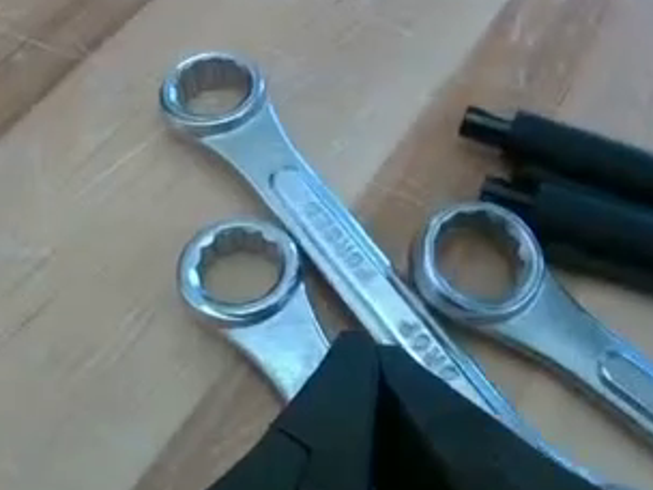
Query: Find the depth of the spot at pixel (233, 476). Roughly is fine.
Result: ~6 centimeters
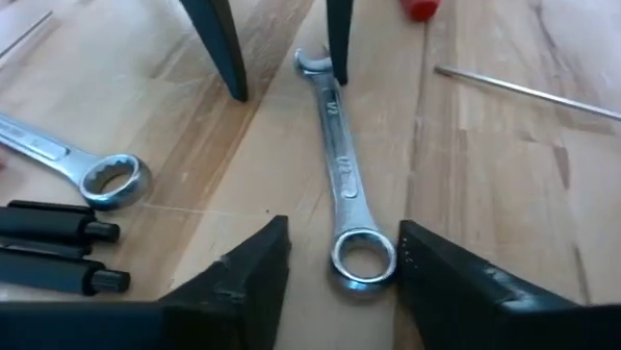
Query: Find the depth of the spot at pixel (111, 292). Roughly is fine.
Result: ~9 centimeters
